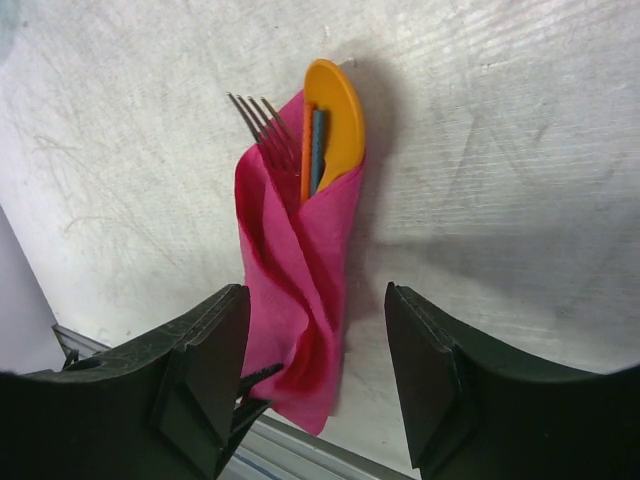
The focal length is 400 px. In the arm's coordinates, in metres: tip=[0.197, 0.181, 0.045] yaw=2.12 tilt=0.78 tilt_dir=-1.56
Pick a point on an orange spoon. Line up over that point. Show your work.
Orange spoon: pixel (334, 104)
Spot straight below the gripper: (375, 243)
Gap right in the image ≈ -0.019 m
Gap up in the image ≈ 0.060 m
Image right, in the arm's axes = (cos(yaw), sin(yaw)) = (cos(2.12), sin(2.12)) = (-0.522, 0.853)
Image up, in the arm's axes = (-sin(yaw), cos(yaw)) = (-0.853, -0.522)
Move = gap right × image right + gap up × image up = -0.019 × (-0.522, 0.853) + 0.060 × (-0.853, -0.522) = (-0.041, -0.048) m
New position = tip + move = (0.197, 0.181) + (-0.041, -0.048) = (0.156, 0.133) m
Distance to move = √((-0.041)² + (-0.048)²) = 0.063 m
Lined up before moving (within 0.02 m)? 0.063 ≥ 0.02, so no
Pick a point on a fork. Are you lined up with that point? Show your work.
Fork: pixel (262, 120)
Spot straight below the gripper: (375, 243)
Gap right in the image ≈ -0.068 m
Gap up in the image ≈ 0.045 m
Image right, in the arm's axes = (cos(yaw), sin(yaw)) = (cos(2.12), sin(2.12)) = (-0.522, 0.853)
Image up, in the arm's axes = (-sin(yaw), cos(yaw)) = (-0.853, -0.522)
Move = gap right × image right + gap up × image up = -0.068 × (-0.522, 0.853) + 0.045 × (-0.853, -0.522) = (-0.003, -0.081) m
New position = tip + move = (0.197, 0.181) + (-0.003, -0.081) = (0.194, 0.100) m
Distance to move = √((-0.003)² + (-0.081)²) = 0.081 m
Lined up (within 0.02 m)? 0.081 ≥ 0.02, so no
